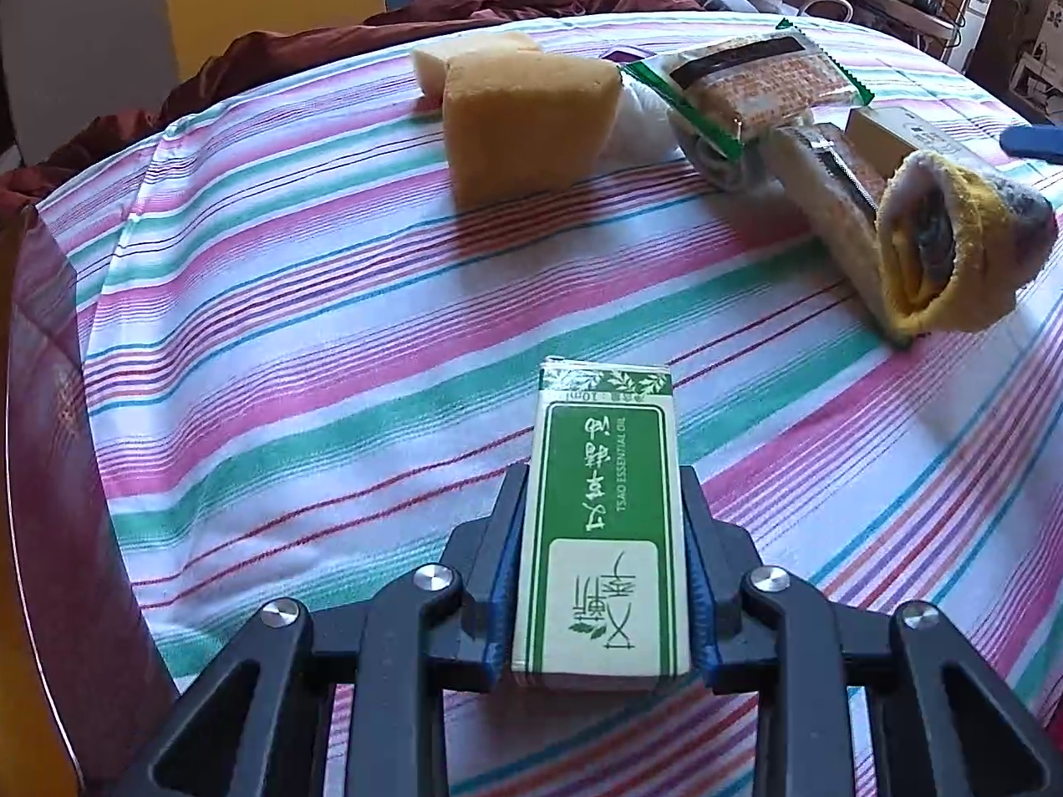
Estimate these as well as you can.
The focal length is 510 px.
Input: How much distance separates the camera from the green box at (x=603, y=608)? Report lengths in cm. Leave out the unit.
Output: 8
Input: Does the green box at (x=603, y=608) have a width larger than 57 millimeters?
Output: No.
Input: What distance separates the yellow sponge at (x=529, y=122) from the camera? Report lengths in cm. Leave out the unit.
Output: 18
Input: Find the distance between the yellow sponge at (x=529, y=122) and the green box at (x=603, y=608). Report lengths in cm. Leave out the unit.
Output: 17
